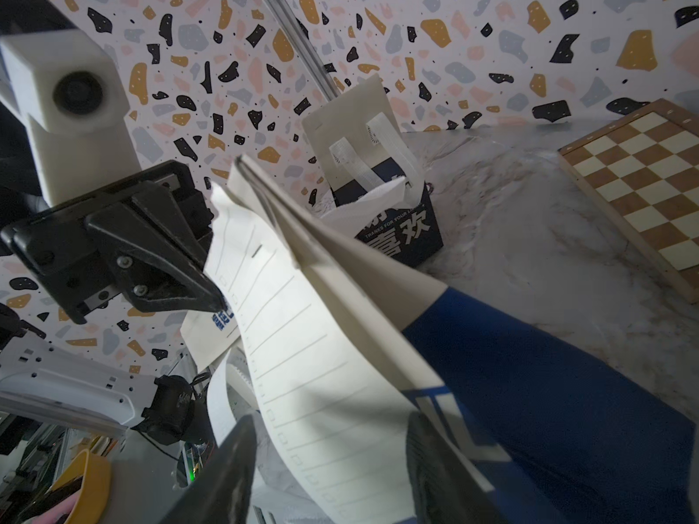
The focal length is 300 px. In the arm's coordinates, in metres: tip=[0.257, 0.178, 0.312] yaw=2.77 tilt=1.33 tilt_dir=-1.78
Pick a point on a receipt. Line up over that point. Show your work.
Receipt: at (306, 364)
Spot straight below the gripper: (341, 433)
Gap right in the image ≈ -0.005 m
Gap up in the image ≈ 0.018 m
Image right, in the arm's axes = (cos(yaw), sin(yaw)) = (cos(2.77), sin(2.77)) = (-0.932, 0.363)
Image up, in the arm's axes = (-sin(yaw), cos(yaw)) = (-0.363, -0.932)
Move = gap right × image right + gap up × image up = -0.005 × (-0.932, 0.363) + 0.018 × (-0.363, -0.932) = (-0.002, -0.019) m
Target = tip + move = (0.257, 0.178) + (-0.002, -0.019) = (0.255, 0.159) m
Distance to move = √((-0.002)² + (-0.019)²) = 0.019 m
Lined up already (within 0.02 m)? 0.019 < 0.02, so yes
